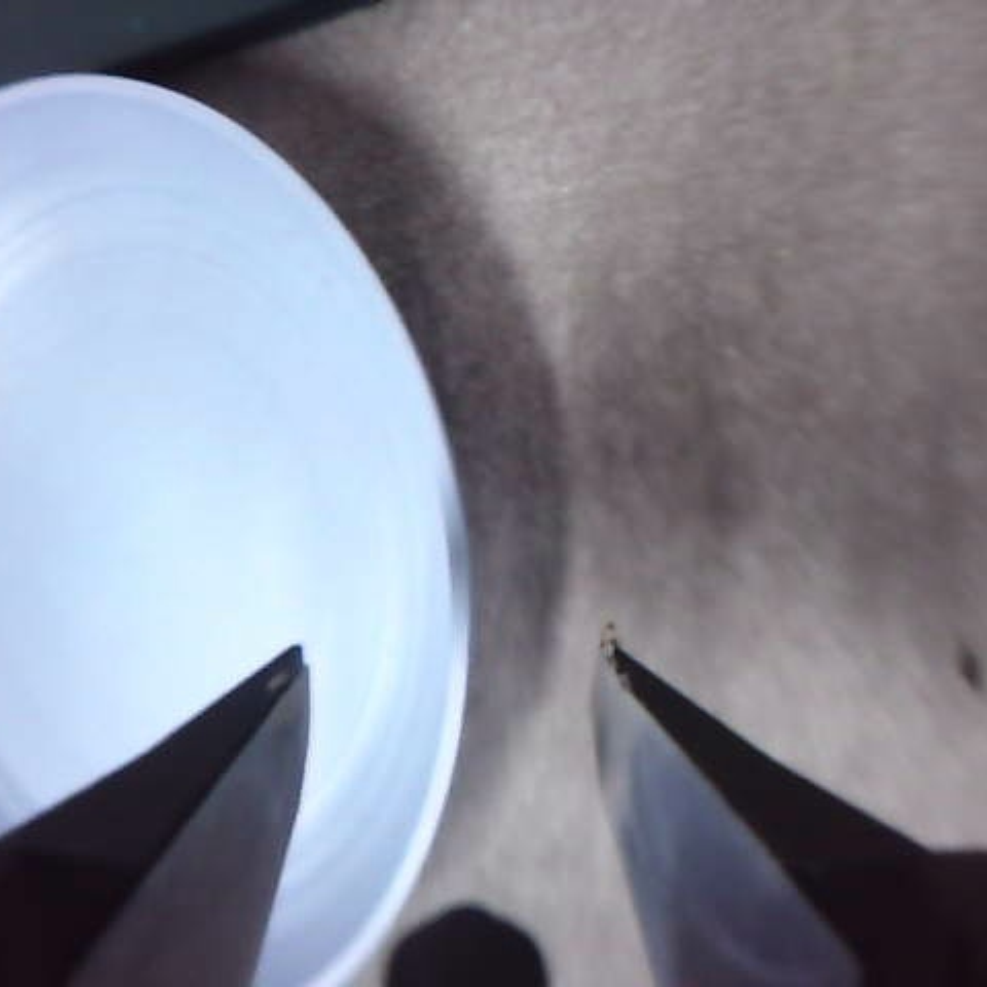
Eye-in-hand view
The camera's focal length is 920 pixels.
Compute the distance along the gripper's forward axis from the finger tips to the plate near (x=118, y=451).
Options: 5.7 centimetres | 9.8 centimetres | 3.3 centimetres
9.8 centimetres
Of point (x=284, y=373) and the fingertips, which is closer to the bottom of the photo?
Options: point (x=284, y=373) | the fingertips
the fingertips
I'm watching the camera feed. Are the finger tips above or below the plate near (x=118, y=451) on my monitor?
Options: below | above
below
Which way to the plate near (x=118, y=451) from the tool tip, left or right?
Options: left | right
left
